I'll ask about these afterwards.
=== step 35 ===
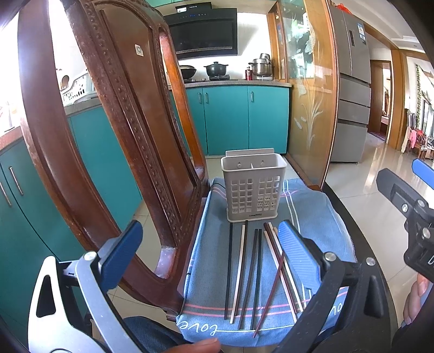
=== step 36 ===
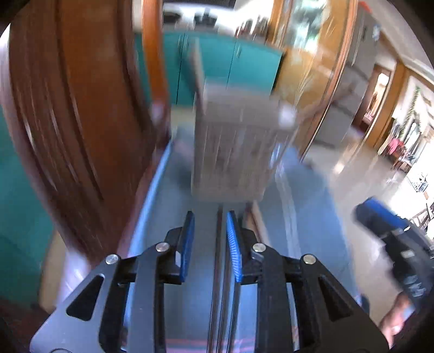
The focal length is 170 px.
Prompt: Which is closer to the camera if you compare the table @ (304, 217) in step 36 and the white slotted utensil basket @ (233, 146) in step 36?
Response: the white slotted utensil basket

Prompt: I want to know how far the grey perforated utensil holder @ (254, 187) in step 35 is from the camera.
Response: 0.36 meters

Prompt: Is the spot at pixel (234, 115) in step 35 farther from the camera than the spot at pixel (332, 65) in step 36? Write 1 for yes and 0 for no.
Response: 1

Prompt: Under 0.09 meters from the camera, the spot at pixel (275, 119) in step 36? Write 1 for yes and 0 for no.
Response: 0

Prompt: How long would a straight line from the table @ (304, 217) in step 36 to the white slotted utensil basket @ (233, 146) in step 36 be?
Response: 0.19 meters

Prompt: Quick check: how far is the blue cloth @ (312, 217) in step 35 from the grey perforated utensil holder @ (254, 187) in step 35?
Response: 0.19 meters

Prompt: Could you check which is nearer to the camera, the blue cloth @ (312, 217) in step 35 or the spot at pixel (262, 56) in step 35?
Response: the blue cloth @ (312, 217) in step 35

